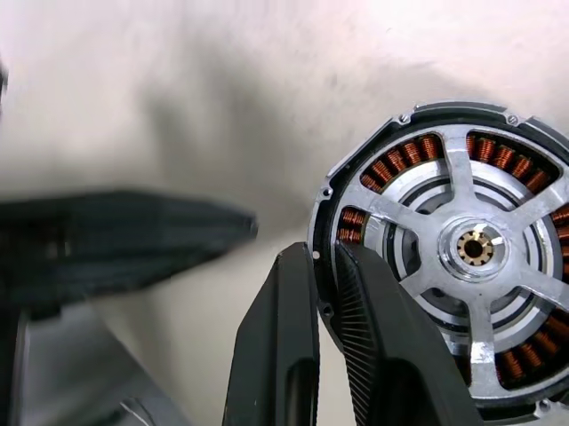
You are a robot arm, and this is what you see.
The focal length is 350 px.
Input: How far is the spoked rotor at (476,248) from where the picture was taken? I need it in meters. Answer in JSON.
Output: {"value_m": 0.089}
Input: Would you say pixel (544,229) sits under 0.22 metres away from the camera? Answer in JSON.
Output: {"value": true}
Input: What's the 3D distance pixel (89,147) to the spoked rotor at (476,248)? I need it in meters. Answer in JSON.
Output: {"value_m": 0.166}
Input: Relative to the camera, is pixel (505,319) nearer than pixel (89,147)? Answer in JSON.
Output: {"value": true}
